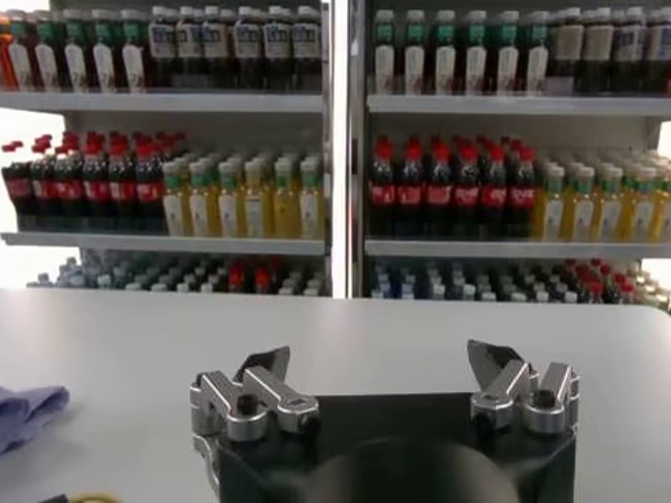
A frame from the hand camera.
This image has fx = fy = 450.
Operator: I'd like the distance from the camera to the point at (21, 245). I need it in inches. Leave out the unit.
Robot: 51.2
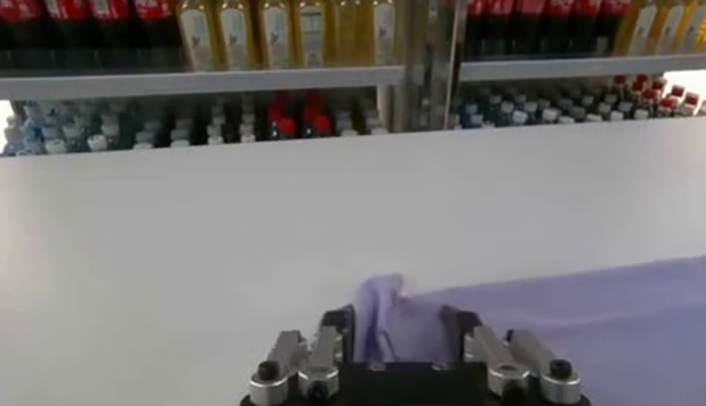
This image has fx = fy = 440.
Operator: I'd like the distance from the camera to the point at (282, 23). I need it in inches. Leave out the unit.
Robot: 33.9
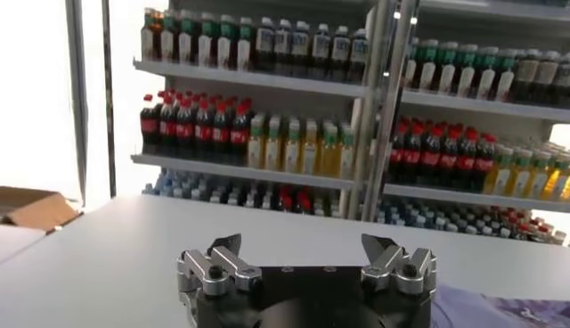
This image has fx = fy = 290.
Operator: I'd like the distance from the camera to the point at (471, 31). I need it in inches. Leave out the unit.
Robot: 50.6
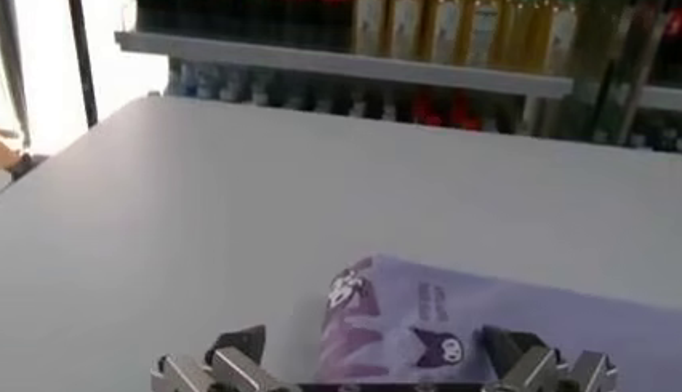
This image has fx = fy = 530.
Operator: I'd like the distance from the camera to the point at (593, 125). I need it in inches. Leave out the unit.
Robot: 37.5
